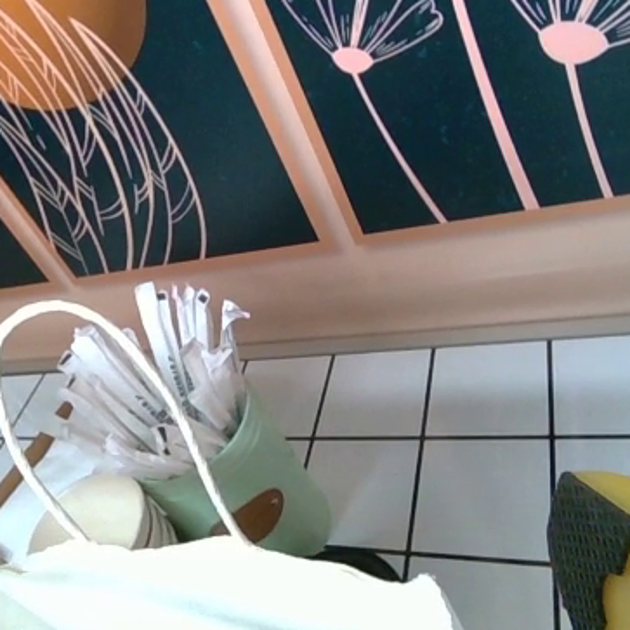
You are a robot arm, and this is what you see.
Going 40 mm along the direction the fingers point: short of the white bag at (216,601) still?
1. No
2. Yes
2. Yes

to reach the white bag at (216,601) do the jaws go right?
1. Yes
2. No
2. No

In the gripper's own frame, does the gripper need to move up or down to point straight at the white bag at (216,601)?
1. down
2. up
1. down

